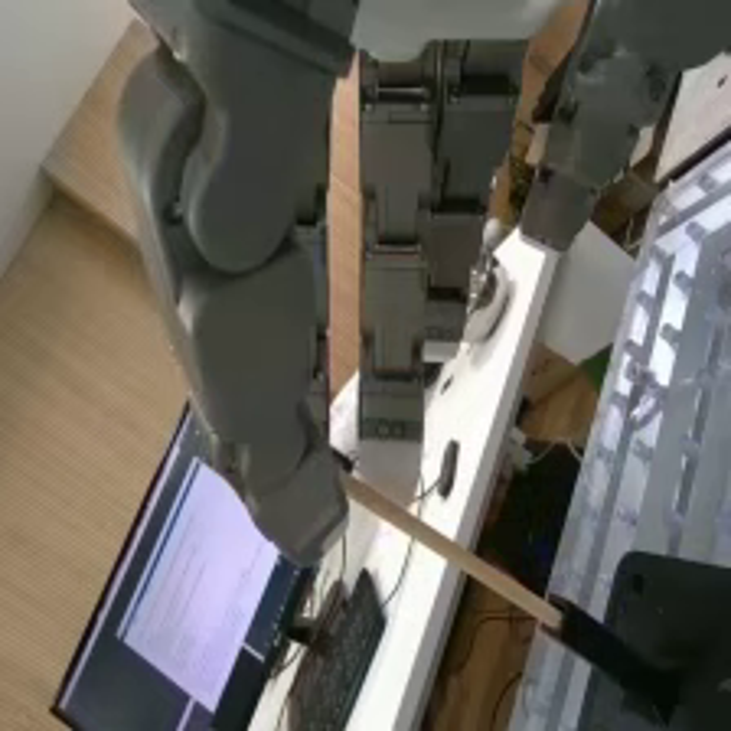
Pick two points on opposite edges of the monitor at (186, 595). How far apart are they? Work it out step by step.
Real size ≈ 31.9 cm
Opposite edges: (119, 565), (282, 638)
Size in pixels = √((282 - 119)² + (638 - 565)²) = 179 px
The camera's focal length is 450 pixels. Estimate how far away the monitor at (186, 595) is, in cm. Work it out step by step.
Distance from the camera = focal length · real size / size in pixels = 450 · 31.9 / 179 = 80.2 cm
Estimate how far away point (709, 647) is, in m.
0.135
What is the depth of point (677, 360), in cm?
21.6
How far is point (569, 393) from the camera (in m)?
1.959
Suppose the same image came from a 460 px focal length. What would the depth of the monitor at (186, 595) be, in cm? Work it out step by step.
Distance from the camera = focal length · real size / size in pixels = 460 · 31.9 / 179 = 82.0 cm
